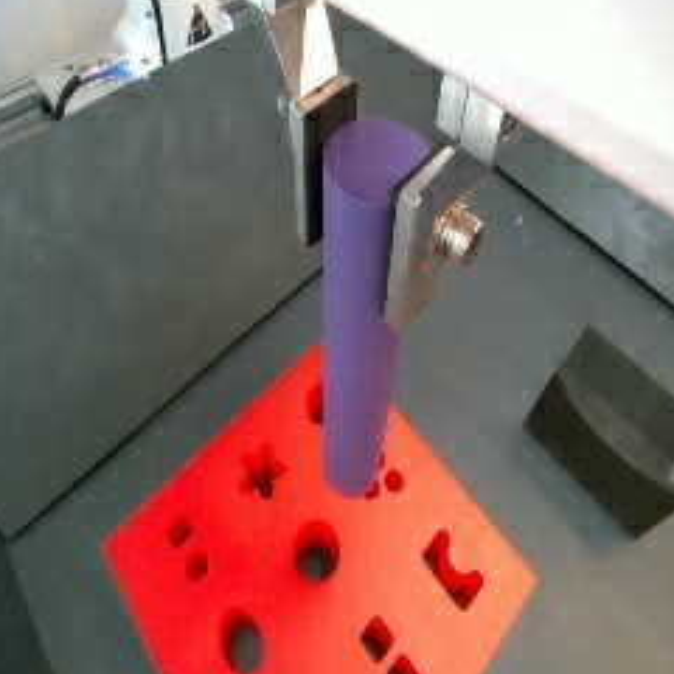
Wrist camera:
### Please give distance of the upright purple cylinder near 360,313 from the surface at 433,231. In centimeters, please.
The upright purple cylinder near 360,313 and the surface at 433,231 sit about 4.0 centimeters from each other.

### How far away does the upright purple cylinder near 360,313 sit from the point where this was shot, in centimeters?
The upright purple cylinder near 360,313 sits 15.4 centimeters from the camera.

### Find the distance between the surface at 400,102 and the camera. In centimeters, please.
The z-distance from the camera to the surface at 400,102 is 56.5 centimeters.

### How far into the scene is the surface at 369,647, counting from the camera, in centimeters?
The surface at 369,647 lies at roughly 32.7 centimeters from the camera.

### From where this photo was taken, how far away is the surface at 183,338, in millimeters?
Relative to the camera, the surface at 183,338 sits at a depth of 432 millimeters.

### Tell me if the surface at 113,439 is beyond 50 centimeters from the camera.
Nope.

